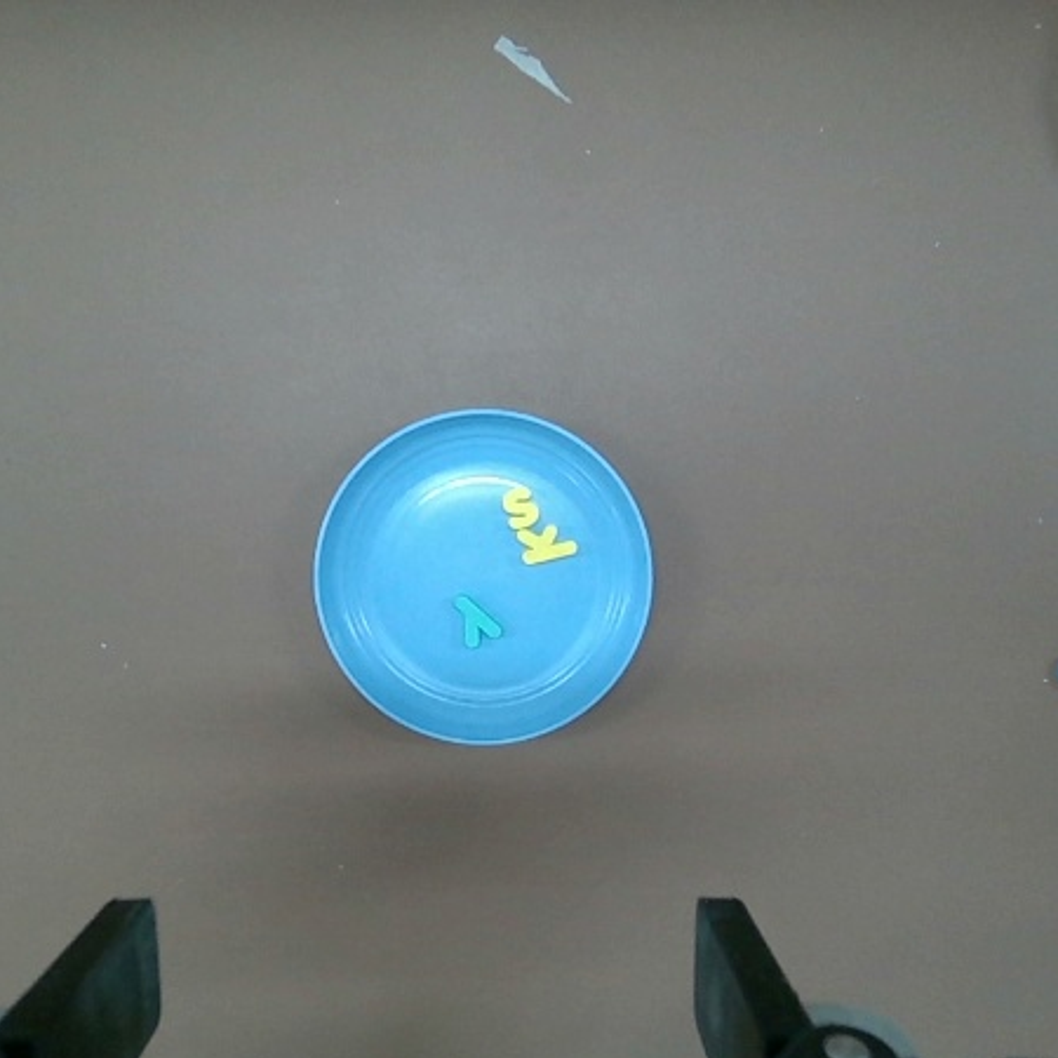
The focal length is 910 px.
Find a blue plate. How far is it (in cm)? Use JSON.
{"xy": [483, 570], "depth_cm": 54.4}
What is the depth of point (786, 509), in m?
0.550
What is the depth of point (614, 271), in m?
0.535
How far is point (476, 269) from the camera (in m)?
0.534
